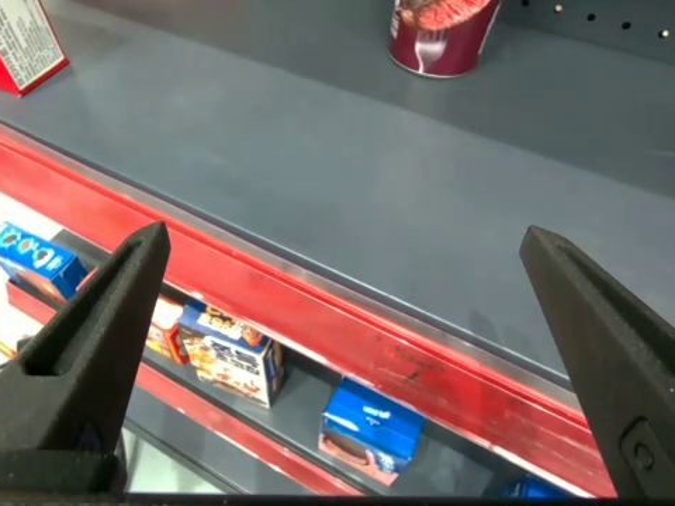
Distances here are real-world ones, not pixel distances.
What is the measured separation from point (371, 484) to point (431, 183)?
1.259 ft

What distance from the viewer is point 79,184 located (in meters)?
0.291

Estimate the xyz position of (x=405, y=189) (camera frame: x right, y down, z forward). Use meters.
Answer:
(0.042, -0.041, 0.296)

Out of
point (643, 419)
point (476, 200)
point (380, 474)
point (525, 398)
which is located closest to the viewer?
point (643, 419)

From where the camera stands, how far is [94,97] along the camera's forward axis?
1.045 feet

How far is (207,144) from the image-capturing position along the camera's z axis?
0.301 metres

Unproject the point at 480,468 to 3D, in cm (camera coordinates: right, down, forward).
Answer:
(17.0, 26.0, 55.9)

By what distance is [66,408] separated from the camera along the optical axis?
69mm

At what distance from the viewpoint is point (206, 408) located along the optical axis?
23.32 inches

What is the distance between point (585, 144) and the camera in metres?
0.342

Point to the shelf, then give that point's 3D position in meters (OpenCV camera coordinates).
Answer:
[432, 183], at (0.060, -0.045, 0.302)

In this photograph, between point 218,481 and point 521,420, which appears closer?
point 521,420

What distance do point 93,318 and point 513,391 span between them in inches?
8.38

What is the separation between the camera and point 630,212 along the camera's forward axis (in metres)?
0.306

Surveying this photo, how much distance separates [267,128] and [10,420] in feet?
0.896

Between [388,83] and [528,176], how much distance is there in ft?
0.417

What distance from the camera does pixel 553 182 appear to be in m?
0.316
